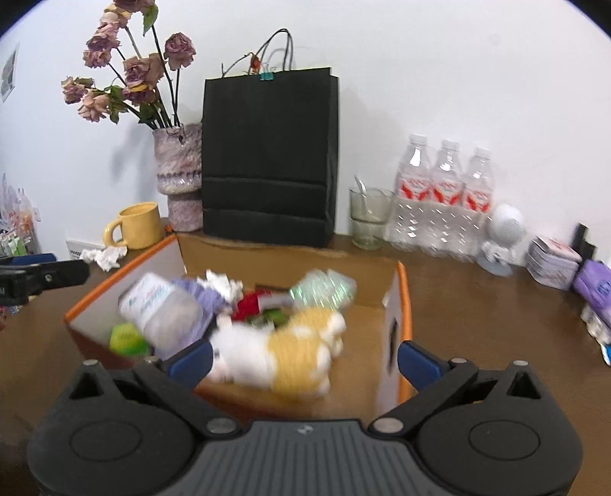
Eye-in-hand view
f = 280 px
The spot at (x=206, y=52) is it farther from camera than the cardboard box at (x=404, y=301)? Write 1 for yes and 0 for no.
1
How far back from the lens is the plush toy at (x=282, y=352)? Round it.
about 9 inches
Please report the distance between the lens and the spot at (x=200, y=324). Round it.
about 11 inches
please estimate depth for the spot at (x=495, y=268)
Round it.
about 19 inches
